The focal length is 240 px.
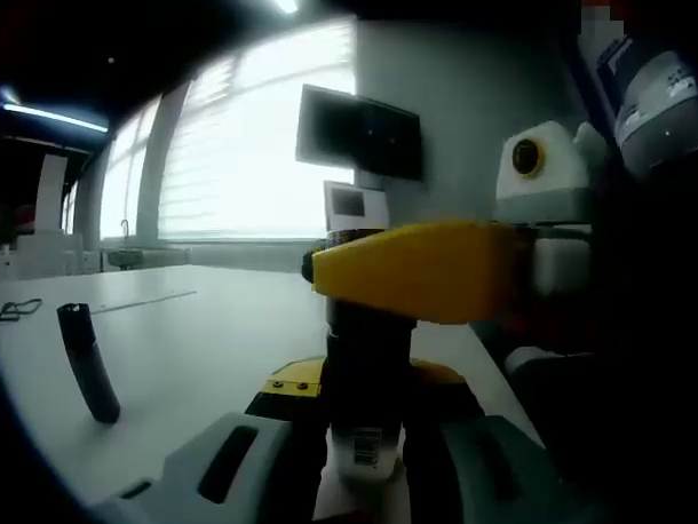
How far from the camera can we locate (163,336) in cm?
24.3

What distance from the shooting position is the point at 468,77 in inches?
41.64

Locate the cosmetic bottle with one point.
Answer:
[366,433]

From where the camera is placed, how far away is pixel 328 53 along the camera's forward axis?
4.213 feet

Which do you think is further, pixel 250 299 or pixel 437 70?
pixel 437 70

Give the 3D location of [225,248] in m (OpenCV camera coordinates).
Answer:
(-0.845, -0.087, 1.519)

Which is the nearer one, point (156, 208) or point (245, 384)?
point (245, 384)

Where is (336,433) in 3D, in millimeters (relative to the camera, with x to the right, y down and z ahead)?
(-6, 74, 86)

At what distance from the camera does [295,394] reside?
7.6 cm

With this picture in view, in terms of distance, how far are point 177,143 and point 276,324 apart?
91.46 inches

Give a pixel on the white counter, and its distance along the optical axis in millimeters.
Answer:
[198,334], 277 millimeters

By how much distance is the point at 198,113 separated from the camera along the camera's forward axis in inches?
62.57

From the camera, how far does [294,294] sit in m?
0.58

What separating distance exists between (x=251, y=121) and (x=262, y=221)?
77.0 cm

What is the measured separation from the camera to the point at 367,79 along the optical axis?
122.3 cm

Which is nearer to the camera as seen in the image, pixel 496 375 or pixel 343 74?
pixel 496 375

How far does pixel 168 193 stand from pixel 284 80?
1.39m

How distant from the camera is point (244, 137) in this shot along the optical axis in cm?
145.2

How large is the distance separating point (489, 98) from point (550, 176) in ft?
4.95
